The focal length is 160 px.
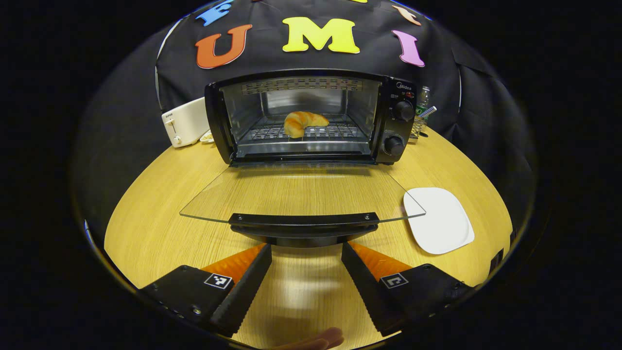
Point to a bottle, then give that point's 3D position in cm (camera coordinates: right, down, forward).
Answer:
(423, 99), at (40.1, -31.2, 36.2)

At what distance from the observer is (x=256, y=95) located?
31.6 centimetres

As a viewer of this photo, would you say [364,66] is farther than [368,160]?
Yes

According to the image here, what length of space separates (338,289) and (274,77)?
0.294 meters

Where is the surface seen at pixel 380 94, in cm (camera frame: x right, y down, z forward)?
(10.3, -13.8, 17.6)

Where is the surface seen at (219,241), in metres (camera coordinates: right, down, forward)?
(-0.116, 0.093, 0.162)

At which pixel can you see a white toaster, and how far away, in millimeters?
[186,121], 324 millimeters

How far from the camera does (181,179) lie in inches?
10.16

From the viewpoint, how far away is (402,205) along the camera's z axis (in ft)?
0.655

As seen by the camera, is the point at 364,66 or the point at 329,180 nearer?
the point at 329,180

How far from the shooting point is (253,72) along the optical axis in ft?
1.525

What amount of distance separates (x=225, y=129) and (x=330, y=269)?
26.9 cm

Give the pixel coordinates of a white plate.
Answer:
(440, 218)

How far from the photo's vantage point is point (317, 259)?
0.150 meters

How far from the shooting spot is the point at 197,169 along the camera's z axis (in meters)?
0.282

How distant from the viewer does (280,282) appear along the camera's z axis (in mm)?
127

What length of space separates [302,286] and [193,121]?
0.534 metres

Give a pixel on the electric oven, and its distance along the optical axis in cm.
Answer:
[392,123], 19.8 cm

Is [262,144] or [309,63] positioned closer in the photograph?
[262,144]

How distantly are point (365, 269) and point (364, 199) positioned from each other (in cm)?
13.9

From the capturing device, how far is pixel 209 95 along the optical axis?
6.33 inches
